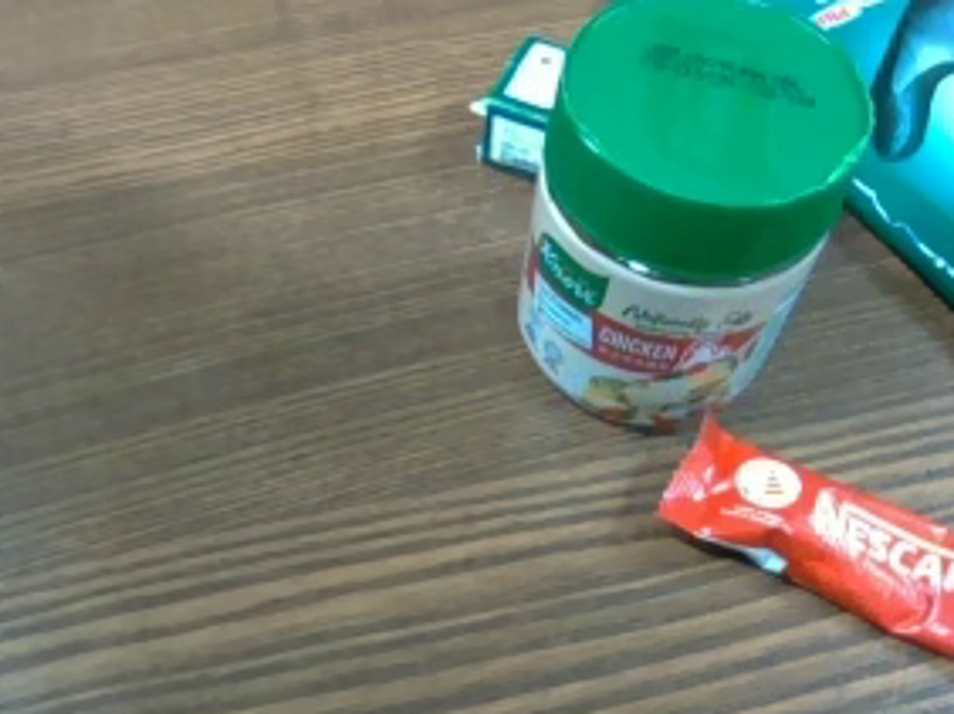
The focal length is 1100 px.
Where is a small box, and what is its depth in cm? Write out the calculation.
Location: (515, 106)
Edge pixels: (500, 167), (529, 38)
Size in pixels = sqrt((529 - 500)**2 + (167 - 38)**2) = 132 px
True size ~ 3.7 cm
Depth = focal length * true size / size in pixels = 1100 * 3.7 / 132 = 30.8 cm
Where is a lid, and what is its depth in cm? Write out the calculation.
Location: (712, 123)
Edge pixels: (561, 89), (843, 183)
Size in pixels = sqrt((843 - 561)**2 + (183 - 89)**2) = 297 px
True size ~ 6.0 cm
Depth = focal length * true size / size in pixels = 1100 * 6.0 / 297 = 22.2 cm
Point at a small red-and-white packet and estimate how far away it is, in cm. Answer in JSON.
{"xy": [904, 573], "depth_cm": 25.3}
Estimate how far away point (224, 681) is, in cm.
24.7
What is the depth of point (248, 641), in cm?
25.3
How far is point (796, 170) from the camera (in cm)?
21.7
